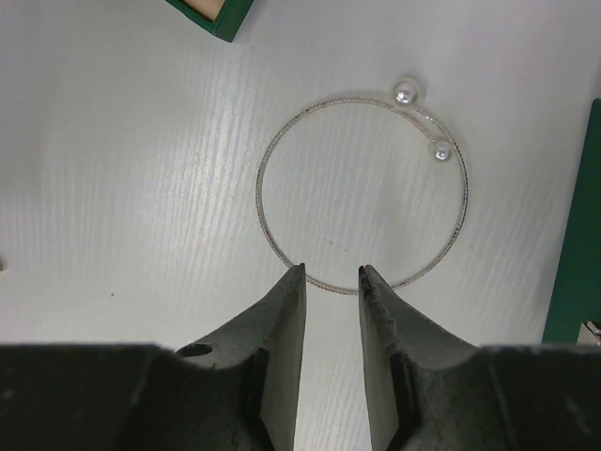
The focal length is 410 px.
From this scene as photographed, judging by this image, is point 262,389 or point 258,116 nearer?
point 262,389

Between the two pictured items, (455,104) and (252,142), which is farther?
(252,142)

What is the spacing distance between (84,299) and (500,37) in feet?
0.897

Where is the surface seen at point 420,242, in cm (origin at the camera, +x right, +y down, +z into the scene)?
(6.6, 1.0, 21.8)

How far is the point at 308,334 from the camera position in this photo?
24.5 centimetres

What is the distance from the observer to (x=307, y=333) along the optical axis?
0.244m

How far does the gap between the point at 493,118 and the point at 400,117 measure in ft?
0.151

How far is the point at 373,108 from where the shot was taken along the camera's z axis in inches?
7.95

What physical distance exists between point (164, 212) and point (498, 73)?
0.622ft

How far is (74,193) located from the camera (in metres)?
0.240

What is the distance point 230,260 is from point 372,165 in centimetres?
9.7

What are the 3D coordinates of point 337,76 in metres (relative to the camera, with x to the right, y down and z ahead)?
(0.019, -0.074, 0.200)

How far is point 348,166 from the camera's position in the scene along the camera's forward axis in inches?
8.35

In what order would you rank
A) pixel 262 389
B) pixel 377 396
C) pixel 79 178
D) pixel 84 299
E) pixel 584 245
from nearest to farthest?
1. pixel 262 389
2. pixel 377 396
3. pixel 584 245
4. pixel 79 178
5. pixel 84 299

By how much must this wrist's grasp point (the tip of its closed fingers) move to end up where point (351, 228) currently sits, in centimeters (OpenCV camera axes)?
(1.7, -1.5, 7.3)

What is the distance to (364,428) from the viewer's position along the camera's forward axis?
0.850 feet

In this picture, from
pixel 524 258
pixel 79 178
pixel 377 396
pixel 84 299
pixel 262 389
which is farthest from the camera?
pixel 84 299

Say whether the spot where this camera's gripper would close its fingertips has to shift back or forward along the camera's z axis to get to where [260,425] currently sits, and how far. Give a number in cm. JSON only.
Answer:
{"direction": "back", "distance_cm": 8.6}

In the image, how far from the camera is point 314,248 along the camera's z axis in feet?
0.748

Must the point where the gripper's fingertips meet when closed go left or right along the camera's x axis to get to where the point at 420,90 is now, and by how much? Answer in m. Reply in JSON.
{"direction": "right", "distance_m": 0.048}

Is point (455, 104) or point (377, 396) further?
point (455, 104)

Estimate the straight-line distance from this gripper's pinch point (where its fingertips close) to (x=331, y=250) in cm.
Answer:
7.8

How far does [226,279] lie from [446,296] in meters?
0.127

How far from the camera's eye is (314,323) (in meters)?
0.242

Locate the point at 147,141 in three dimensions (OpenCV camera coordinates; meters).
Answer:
(-0.081, -0.045, 0.224)

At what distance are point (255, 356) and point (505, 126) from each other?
182mm

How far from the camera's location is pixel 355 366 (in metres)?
0.247
